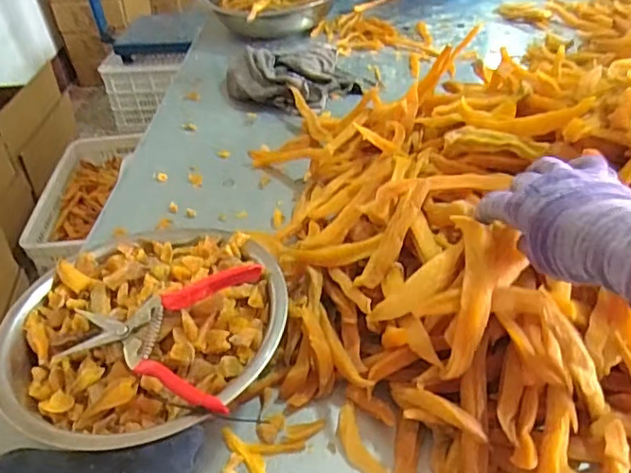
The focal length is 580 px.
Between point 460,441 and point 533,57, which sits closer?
point 460,441

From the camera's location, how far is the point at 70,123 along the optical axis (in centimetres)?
227.1

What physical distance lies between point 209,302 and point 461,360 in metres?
0.224

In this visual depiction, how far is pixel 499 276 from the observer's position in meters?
0.480

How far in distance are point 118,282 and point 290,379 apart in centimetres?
19.5

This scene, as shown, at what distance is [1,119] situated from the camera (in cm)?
182.0

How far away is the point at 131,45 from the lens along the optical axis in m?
2.378

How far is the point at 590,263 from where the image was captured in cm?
38.0

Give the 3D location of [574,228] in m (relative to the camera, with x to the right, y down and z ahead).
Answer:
(0.172, -0.005, 0.387)

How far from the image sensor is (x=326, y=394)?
0.527m

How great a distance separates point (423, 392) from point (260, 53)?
2.301ft

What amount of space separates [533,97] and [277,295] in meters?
0.397

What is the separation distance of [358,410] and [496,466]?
0.396 feet

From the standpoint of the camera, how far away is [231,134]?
911 millimetres

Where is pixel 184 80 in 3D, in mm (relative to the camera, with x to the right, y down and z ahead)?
(-240, -284, 1047)

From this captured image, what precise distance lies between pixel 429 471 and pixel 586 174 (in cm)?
26.3

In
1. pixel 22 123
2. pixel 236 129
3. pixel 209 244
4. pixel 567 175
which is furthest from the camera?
pixel 22 123

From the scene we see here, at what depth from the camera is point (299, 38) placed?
1.176 meters

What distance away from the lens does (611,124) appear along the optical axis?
558 mm

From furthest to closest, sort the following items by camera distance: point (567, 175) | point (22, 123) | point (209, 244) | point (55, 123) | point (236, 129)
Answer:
1. point (55, 123)
2. point (22, 123)
3. point (236, 129)
4. point (209, 244)
5. point (567, 175)

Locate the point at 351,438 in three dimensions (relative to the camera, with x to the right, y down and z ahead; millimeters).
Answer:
(30, 171, 493)

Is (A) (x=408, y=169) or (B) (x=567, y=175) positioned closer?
(B) (x=567, y=175)

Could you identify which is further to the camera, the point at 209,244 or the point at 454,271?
the point at 209,244
